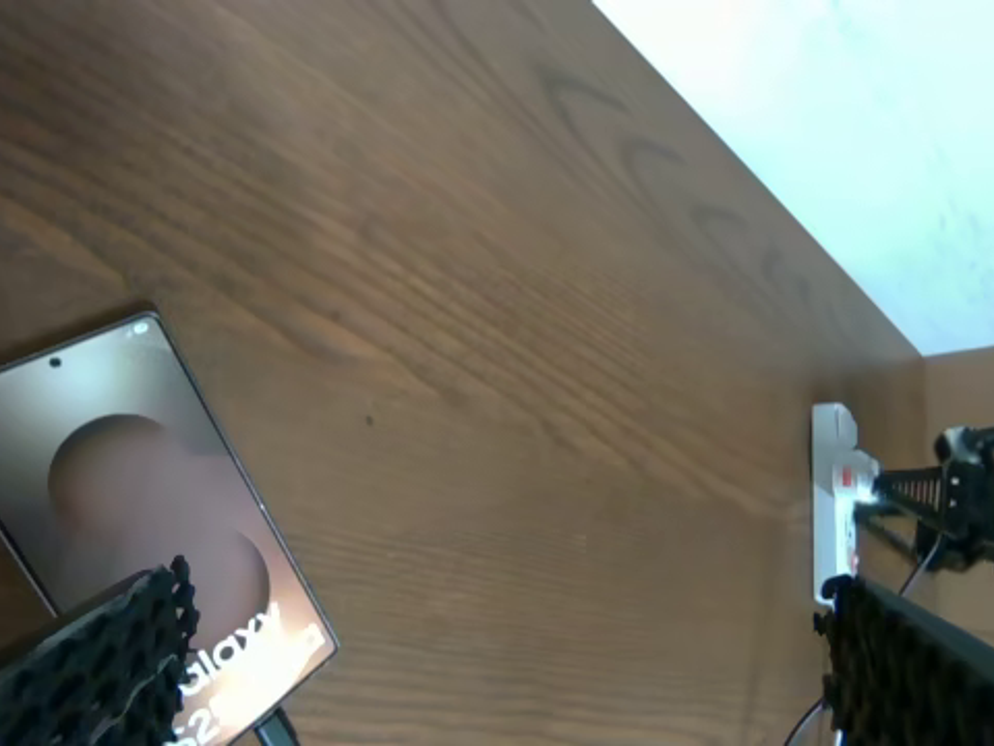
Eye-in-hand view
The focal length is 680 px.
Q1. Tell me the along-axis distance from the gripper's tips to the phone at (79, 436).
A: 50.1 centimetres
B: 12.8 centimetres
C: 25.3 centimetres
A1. B

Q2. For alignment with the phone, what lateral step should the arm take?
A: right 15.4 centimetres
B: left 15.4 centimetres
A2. B

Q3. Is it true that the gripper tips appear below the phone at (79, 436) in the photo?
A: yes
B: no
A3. A

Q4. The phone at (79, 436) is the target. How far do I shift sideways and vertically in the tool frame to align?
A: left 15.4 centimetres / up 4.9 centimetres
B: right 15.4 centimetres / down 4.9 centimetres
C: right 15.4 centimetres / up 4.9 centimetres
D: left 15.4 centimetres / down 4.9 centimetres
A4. D

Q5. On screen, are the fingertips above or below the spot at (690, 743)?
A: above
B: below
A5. A

